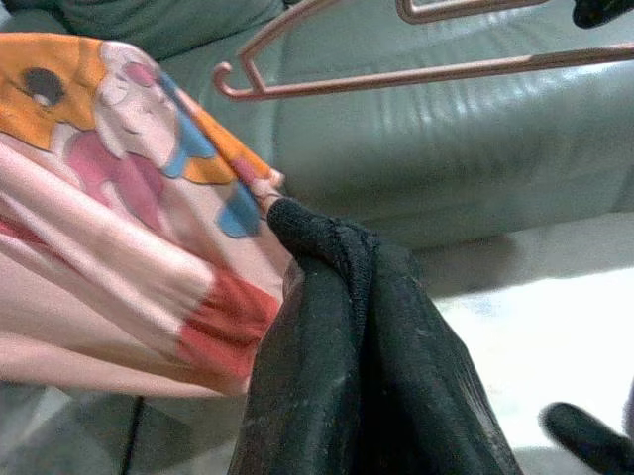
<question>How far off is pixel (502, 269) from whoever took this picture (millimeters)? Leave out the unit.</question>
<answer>793</answer>
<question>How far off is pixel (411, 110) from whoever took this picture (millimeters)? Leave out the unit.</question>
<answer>513</answer>
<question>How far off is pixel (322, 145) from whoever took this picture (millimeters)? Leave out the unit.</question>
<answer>538</answer>
